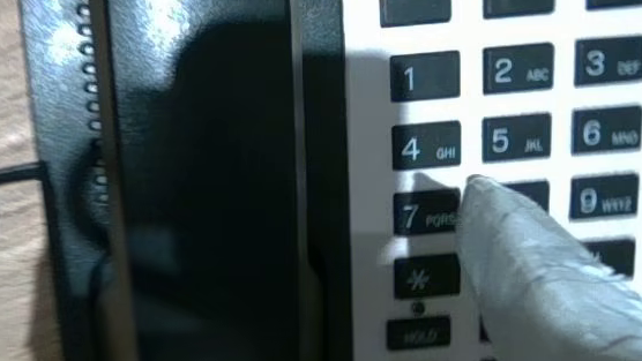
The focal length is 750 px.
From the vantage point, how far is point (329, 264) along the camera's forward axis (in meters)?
0.179

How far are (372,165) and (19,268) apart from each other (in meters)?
0.109

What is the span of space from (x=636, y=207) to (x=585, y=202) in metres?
0.011

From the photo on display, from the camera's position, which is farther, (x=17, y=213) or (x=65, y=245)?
(x=17, y=213)

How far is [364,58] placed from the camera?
0.175 m

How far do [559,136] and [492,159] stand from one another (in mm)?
15

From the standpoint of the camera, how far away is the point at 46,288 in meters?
0.210

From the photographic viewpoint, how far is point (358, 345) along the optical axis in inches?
7.24

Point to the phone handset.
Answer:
(213,183)

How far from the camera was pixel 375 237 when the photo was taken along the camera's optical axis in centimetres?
18.0

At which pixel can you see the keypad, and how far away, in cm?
[512,103], 18.0 cm

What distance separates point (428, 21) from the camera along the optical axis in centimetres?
17.6

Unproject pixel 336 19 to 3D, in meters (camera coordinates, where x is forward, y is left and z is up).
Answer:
(0.173, -0.003, 0.036)

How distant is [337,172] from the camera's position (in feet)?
0.581

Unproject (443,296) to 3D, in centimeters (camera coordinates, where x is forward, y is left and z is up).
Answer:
(18.4, -2.8, -2.8)

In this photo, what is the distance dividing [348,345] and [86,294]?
0.064 meters

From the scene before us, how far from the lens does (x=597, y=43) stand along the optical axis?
0.180m
